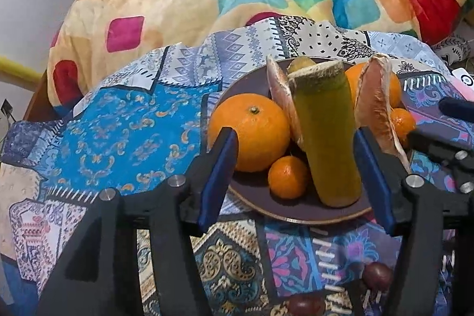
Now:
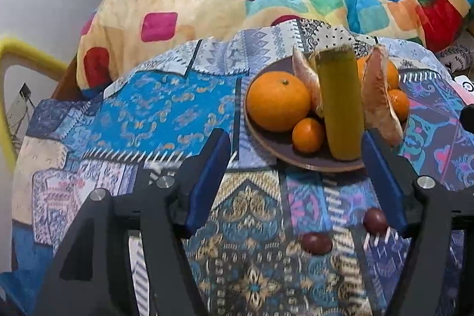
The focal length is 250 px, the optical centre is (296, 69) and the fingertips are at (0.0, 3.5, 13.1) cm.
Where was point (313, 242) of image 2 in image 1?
[303, 307]
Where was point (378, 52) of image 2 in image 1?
[378, 65]
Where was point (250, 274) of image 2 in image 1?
out of view
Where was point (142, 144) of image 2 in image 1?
[100, 183]
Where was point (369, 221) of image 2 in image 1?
[369, 277]
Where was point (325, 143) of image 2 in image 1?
[311, 185]
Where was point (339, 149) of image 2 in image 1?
[329, 196]
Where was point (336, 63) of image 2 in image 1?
[319, 93]
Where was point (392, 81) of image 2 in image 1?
[393, 98]
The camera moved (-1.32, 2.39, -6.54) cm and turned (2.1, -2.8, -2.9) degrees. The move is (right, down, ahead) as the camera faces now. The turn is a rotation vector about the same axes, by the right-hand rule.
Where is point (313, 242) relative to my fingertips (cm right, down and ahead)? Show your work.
Same point in image 1: (303, 307)
Lens distortion: too large to triangulate
Depth by eye ≈ 16.7 cm
Right of the camera ≈ 1.4 cm
Down from the camera ≈ 14.1 cm
From the fingertips = (right, down, depth) − fingertips = (1.4, 14.1, 16.7) − (0.0, 3.5, 13.1) = (1.4, 10.6, 3.6) cm
Between the fingers? no
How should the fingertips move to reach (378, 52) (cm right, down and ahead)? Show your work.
Same point in image 1: (378, 65)
Lens distortion: small
Without the rotation = (378, 65) rotated by (-2.1, 2.8, 2.9) degrees = (392, 79)
Disparity in y = 79 − 52 = 27 px
Pixels from centre = 79 − 69 = 10 px
Depth = (focal length × move down − pixels from centre × move ahead) ÷ disparity = (250 × 2.39 − 10 × (-6.54)) ÷ 27 = (597.5 − (-65.4)) ÷ 27 = 662.9 ÷ 27 = 24.6 cm
Right of the camera ≈ 8.4 cm
Down from the camera ≈ -1.7 cm
From the fingertips = (right, down, depth) − fingertips = (8.4, -1.7, 24.6) − (0.0, 3.5, 13.1) = (8.4, -5.2, 11.5) cm
Between the fingers? no
